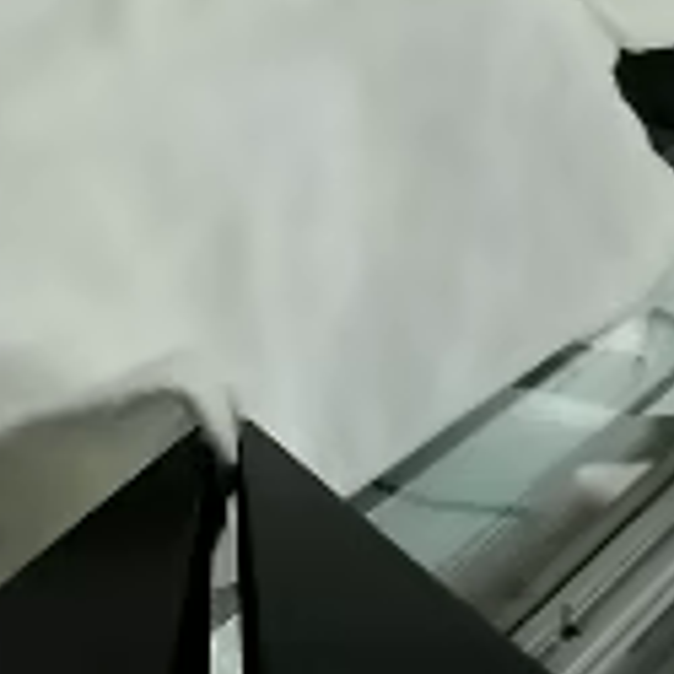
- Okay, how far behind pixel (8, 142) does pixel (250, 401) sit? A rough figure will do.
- Relative to pixel (8, 142), pixel (250, 401) is further back by 6cm.
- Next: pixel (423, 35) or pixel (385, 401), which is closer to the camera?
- Of pixel (423, 35) and pixel (385, 401), the shallower in depth is pixel (423, 35).
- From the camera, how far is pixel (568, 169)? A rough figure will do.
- Seen from the camera, pixel (568, 169) lies at a depth of 28cm.
